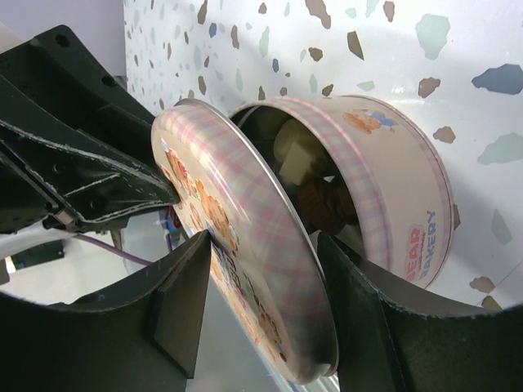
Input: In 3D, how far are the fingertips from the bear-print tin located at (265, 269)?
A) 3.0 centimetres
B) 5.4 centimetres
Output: B)
